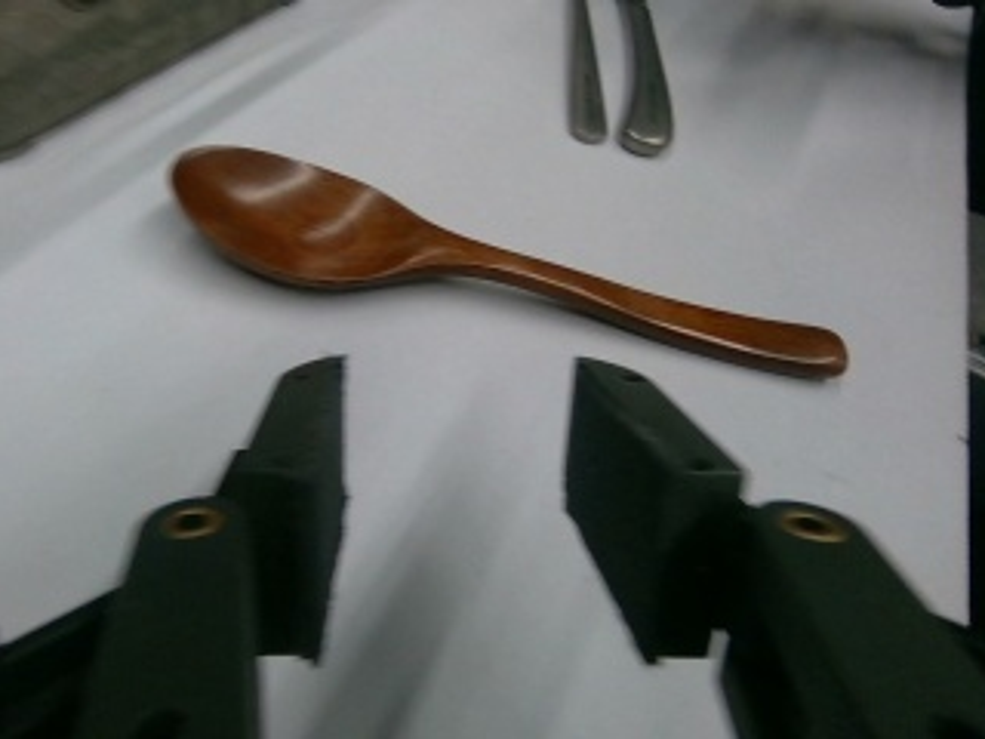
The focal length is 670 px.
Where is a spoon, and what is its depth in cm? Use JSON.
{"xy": [297, 223], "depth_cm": 16.8}
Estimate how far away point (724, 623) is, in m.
0.073
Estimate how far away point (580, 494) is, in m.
0.095
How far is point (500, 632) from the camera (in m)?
0.128
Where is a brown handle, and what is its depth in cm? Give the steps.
Location: (783, 346)
Opposite edges: (450, 261), (844, 362)
Apparent size = sqrt((844 - 450)**2 + (362 - 261)**2) = 407 px
Real size ~ 10.7 cm
Distance from the camera = focal length * real size / apparent size = 670 * 10.7 / 407 = 17.6 cm
